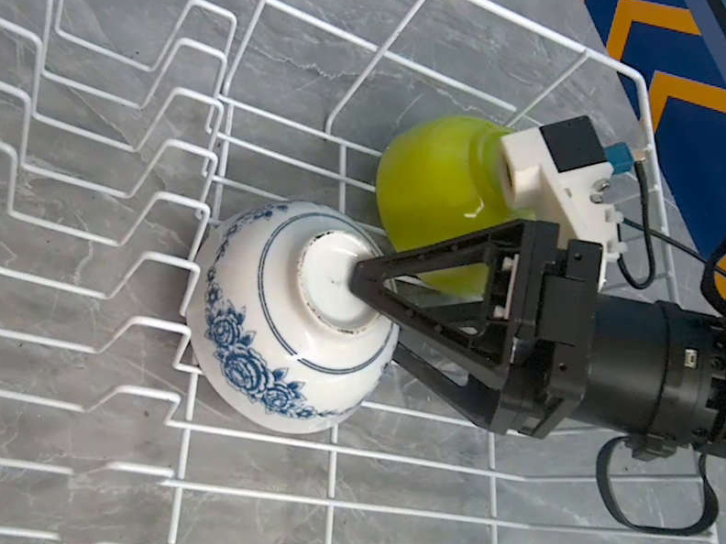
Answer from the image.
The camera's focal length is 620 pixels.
Question: What should the robot do to move the lime-green plastic-looking bowl seen at x=437, y=185 to where the patterned bowl seen at x=291, y=341 is? Give the distances along the camera's left/right, up/down and forward/back. No need to be exact.
Answer: Left: 9 cm, down: 7 cm and back: 8 cm

Question: Given a maximum jaw aperture of 4 cm, is the patterned bowl seen at x=291, y=341 too wide to be grasped between the jaws? (yes/no)
Answer: Yes

